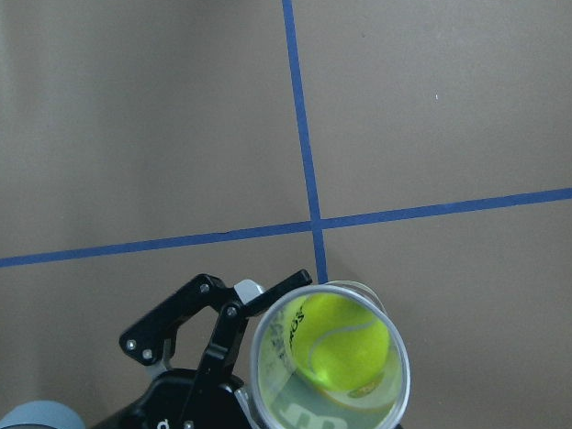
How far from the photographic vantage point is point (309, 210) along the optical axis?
1.391 ft

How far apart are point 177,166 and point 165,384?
285 millimetres

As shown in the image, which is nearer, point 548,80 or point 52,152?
point 548,80

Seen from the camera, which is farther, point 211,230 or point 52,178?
point 52,178

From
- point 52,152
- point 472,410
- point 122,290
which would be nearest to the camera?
point 472,410

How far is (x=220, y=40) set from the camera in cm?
45.9

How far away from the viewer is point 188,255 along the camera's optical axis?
0.441 metres

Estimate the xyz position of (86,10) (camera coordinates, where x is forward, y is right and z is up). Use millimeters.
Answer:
(493, -234, 240)

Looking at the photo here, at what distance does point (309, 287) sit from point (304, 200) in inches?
8.65

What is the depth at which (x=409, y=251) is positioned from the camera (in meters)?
0.403

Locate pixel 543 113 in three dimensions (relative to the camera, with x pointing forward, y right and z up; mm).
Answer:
(394, 241, 95)

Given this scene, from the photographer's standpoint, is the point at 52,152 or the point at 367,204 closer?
the point at 367,204

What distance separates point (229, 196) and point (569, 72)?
346 mm

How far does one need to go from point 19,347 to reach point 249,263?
277mm

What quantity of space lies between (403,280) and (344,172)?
4.68 inches

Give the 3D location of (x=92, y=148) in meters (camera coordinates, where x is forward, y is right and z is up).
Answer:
(0.474, -0.218, 0.075)

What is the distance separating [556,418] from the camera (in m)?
0.368

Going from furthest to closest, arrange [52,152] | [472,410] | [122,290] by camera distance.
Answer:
[52,152]
[122,290]
[472,410]

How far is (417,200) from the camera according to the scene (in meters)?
0.407

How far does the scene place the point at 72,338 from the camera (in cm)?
45.5

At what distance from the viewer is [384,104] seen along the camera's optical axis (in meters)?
0.421

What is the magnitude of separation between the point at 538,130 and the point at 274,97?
256mm

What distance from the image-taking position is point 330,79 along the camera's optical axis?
43.4cm
